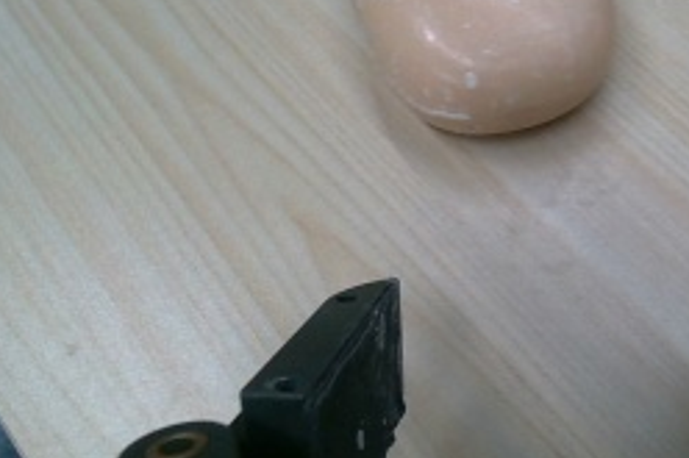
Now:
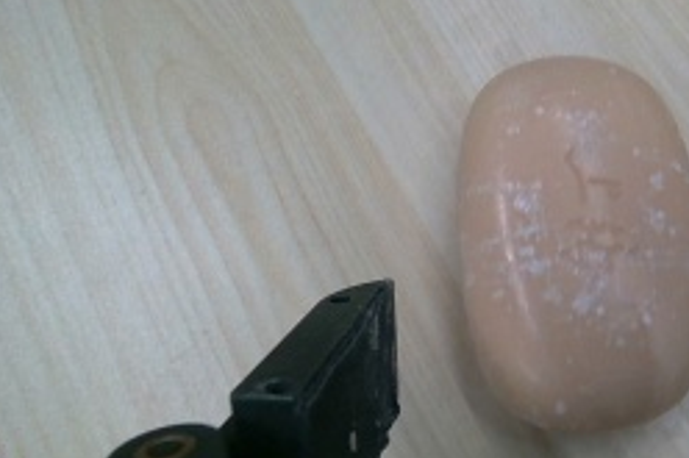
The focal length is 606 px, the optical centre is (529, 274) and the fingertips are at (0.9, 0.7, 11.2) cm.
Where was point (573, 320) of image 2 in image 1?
out of view
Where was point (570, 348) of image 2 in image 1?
[464, 16]
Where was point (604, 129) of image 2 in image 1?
out of view
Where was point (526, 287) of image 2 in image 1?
out of view
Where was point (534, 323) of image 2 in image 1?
[420, 1]
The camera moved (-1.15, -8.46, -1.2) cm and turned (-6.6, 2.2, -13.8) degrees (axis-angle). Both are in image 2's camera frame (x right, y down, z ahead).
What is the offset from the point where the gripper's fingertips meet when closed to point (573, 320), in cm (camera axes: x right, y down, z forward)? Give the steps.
In image 1: out of view, so can't triangulate
Depth ≈ 12.8 cm
Right of the camera = (x − centre x) × depth ÷ focal length = (573 − 529) × 12.8 ÷ 606 = 0.9 cm
Down from the camera = (y − centre y) × depth ÷ focal length = (320 − 274) × 12.8 ÷ 606 = 1.0 cm
From the fingertips = (right, down, depth) − fingertips = (0.9, 1.0, 12.8) − (0.9, 0.7, 11.2) = (0.0, 0.3, 1.6) cm
Between the fingers? maybe
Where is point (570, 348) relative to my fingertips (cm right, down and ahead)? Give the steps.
In image 1: (464, 16)
Lens distortion: small
Corrected for the turn = (464, 16) rotated by (6.6, -2.2, 13.8) degrees = (512, -83)
Disparity in y = -83 − 348 = -431 px
Pixels from centre = -83 − 274 = -357 px
Depth = (focal length × move down − pixels from centre × move ahead) ÷ disparity = (606 × (-8.46) − (-357) × (-1.2)) ÷ (-431) = (-5126.76 − 428.4) ÷ (-431) = -5555.16 ÷ (-431) = 12.9 cm
Right of the camera = (x − centre x) × depth ÷ focal length = (570 − 529) × 12.9 ÷ 606 = 0.9 cm
Down from the camera = (y − centre y) × depth ÷ focal length = (348 − 274) × 12.9 ÷ 606 = 1.6 cm
From the fingertips = (right, down, depth) − fingertips = (0.9, 1.6, 12.9) − (0.9, 0.7, 11.2) = (0.0, 0.9, 1.7) cm
Between the fingers? maybe
